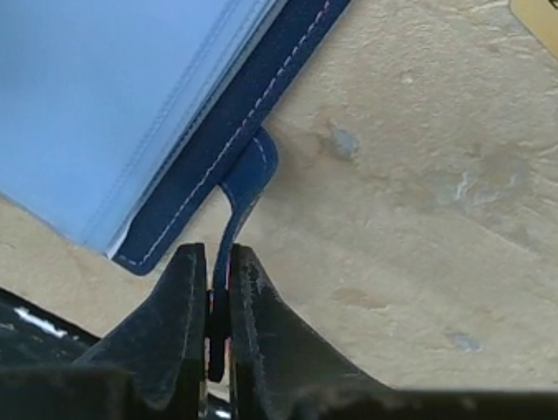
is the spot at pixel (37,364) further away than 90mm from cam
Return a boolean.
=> true
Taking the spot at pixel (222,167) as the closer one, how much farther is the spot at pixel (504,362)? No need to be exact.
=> 27mm
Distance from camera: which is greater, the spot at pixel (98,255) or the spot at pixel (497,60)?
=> the spot at pixel (98,255)
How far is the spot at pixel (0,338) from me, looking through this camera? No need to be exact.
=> 218mm
